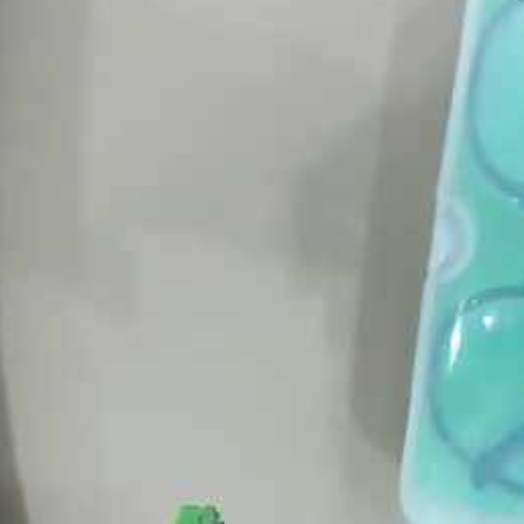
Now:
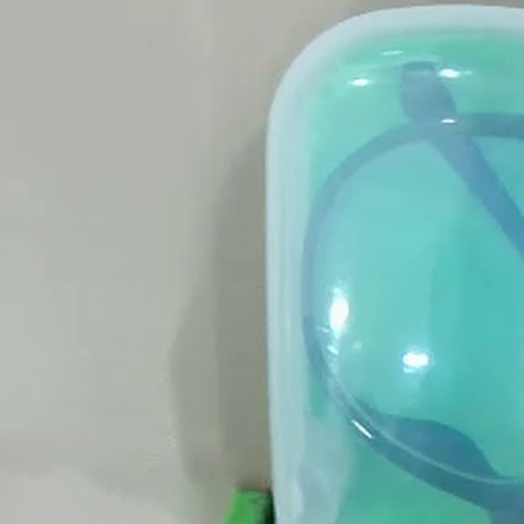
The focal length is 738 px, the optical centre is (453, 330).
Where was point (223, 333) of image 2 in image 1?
[378, 133]
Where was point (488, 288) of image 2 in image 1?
out of view
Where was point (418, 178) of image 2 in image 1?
out of view
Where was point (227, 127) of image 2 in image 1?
out of view
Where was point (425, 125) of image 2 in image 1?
out of view
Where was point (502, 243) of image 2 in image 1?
out of view
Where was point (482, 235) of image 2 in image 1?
out of view
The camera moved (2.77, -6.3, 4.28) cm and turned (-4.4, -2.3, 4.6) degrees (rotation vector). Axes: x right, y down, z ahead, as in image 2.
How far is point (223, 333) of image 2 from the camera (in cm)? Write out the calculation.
In image 1: (378, 133)
Lens distortion: too large to triangulate
Estimated depth ~ 13.6 cm
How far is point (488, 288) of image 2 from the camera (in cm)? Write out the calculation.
In image 1: out of view, so can't triangulate
Estimated depth ~ 11.2 cm
